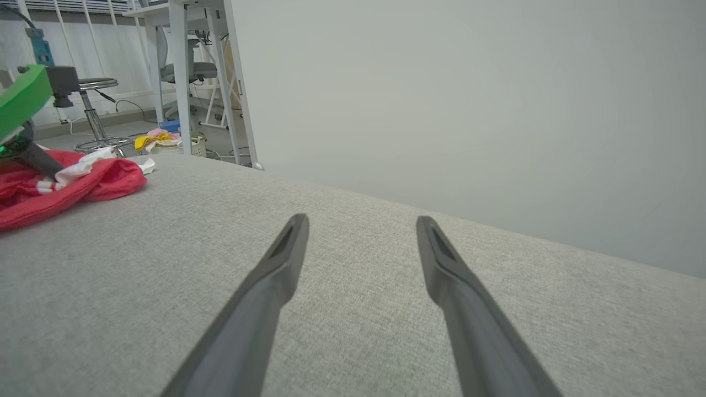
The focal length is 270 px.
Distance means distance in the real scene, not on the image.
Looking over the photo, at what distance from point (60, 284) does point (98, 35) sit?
320.5 cm

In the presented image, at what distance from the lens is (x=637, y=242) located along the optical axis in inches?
14.53

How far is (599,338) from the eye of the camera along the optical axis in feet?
0.453

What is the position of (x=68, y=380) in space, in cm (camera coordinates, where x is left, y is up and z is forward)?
(13.1, -8.4, 11.6)

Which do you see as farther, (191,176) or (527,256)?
(191,176)

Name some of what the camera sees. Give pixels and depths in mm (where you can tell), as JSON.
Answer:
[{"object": "pale wall", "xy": [468, 110], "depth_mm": 421}, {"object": "stool", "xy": [90, 112]}, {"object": "garment", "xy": [83, 182], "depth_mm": 258}]

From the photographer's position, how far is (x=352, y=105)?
20.72 inches

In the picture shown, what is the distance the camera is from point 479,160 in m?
0.442

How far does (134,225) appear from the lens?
23.4 cm

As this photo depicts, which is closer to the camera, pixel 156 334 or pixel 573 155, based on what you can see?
pixel 156 334

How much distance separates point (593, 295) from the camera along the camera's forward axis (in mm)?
169

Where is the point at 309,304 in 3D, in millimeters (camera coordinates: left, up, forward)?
(25, -62, 155)

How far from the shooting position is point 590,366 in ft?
0.406

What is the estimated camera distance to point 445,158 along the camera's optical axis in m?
0.471

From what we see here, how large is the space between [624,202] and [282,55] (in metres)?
0.641

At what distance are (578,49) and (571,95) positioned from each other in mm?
55

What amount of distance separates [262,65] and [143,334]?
0.607 m

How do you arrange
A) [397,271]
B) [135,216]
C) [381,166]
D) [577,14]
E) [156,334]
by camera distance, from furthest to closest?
1. [381,166]
2. [577,14]
3. [135,216]
4. [397,271]
5. [156,334]
